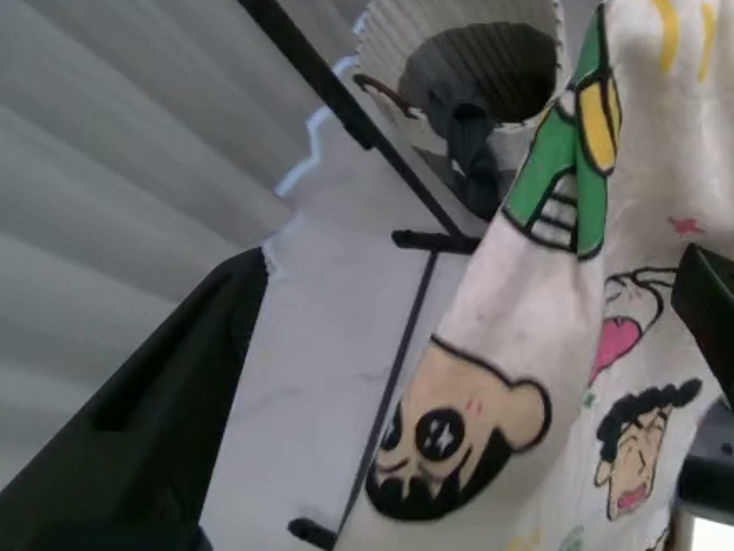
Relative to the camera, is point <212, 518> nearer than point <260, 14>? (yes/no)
No.

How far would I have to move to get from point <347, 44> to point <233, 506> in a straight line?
Around 1.39 meters.

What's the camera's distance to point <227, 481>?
Around 1.36 meters.

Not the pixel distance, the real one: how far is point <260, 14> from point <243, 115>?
Around 0.79 meters.

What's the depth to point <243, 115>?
Around 1.47 meters.

